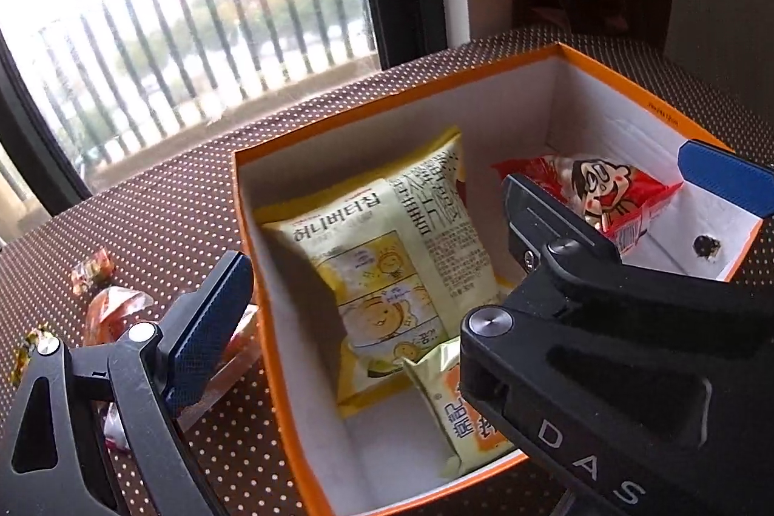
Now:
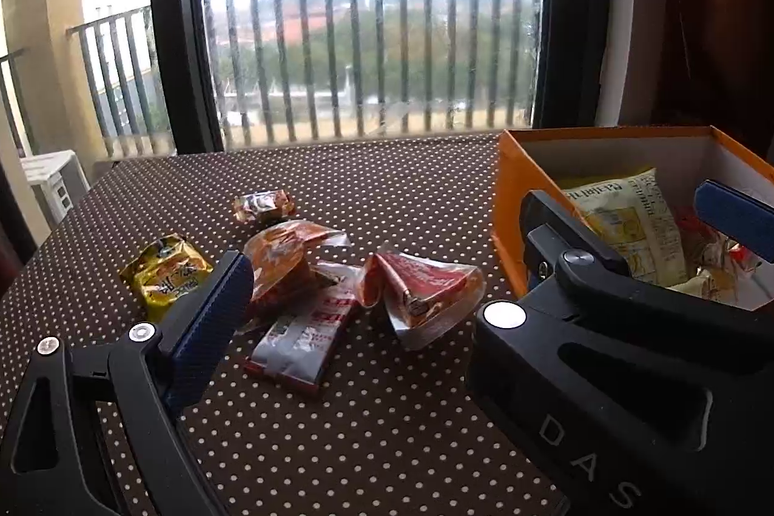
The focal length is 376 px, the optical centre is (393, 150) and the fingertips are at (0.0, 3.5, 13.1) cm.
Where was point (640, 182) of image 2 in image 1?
[413, 180]
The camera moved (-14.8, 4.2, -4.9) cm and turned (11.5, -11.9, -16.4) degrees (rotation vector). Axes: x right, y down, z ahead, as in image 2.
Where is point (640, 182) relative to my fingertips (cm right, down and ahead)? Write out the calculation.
In image 1: (413, 180)
Lens distortion: too large to triangulate
Depth by eye ≈ 24.2 cm
Right of the camera ≈ 18.9 cm
Down from the camera ≈ 2.4 cm
Offset = (right, down, depth) - fingertips = (18.9, 2.4, 24.2) - (0.0, 3.5, 13.1) = (18.9, -1.1, 11.1) cm
Would the fingertips close on that exact spot? no
